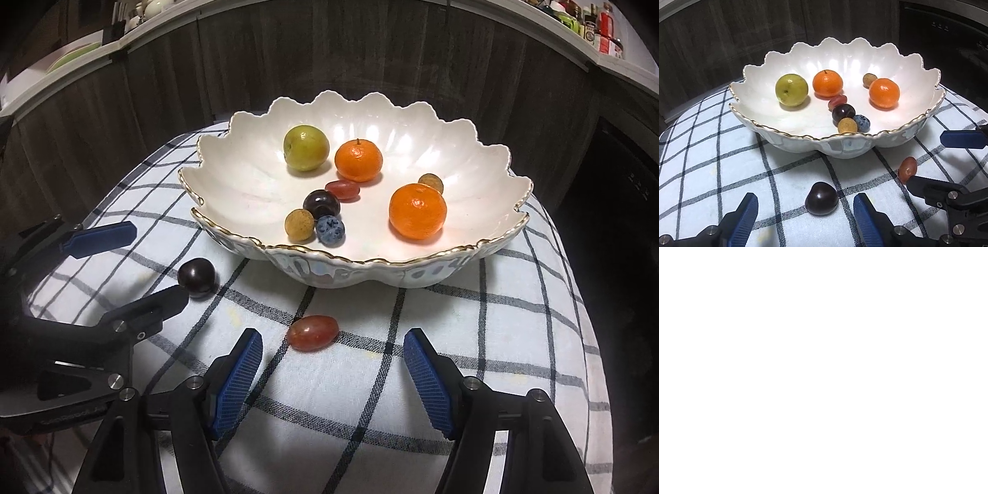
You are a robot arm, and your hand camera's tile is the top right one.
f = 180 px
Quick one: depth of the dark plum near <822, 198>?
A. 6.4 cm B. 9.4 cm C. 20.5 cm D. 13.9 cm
D
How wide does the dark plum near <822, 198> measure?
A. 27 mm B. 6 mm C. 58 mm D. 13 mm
A
